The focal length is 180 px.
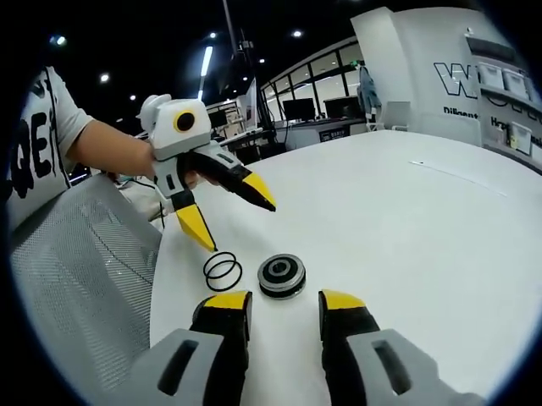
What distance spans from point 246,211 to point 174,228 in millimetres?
160

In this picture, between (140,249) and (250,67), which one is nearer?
(140,249)

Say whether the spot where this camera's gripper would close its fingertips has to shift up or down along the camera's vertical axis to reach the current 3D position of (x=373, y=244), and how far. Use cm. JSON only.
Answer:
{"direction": "up", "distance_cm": 2.1}

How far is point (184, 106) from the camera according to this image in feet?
0.51

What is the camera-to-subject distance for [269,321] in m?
0.12

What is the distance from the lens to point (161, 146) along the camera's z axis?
0.16m

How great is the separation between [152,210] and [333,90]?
3.79 m

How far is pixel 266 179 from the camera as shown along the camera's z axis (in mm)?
449

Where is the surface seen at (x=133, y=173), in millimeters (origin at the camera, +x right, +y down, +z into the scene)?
(-240, -55, 217)

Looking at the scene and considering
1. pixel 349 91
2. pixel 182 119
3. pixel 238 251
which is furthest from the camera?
pixel 349 91

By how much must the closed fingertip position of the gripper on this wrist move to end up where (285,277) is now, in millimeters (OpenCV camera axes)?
(1, -2, 18)

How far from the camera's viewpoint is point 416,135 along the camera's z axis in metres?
0.66

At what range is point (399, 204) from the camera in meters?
0.23

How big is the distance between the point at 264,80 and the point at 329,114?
2.59m

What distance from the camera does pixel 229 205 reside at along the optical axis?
35.8 cm

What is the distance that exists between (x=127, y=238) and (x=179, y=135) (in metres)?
0.22

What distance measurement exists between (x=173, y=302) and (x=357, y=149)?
0.64 metres

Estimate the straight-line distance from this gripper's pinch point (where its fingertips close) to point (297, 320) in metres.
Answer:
0.03

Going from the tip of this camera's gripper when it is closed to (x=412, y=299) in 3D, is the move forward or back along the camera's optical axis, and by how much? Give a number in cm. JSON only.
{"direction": "back", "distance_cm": 2.4}

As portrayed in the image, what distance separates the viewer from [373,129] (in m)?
1.98

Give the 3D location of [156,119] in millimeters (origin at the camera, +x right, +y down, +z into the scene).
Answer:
(-140, -100, 149)

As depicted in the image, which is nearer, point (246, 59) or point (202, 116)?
point (202, 116)

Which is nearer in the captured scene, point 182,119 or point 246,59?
point 182,119

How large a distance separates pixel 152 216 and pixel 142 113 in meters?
0.73

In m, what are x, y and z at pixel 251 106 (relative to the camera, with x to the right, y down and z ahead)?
(-0.138, -0.501, 0.777)

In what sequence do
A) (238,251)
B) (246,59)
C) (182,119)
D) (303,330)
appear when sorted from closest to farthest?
(303,330) < (182,119) < (238,251) < (246,59)

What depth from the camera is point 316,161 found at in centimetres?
49.8
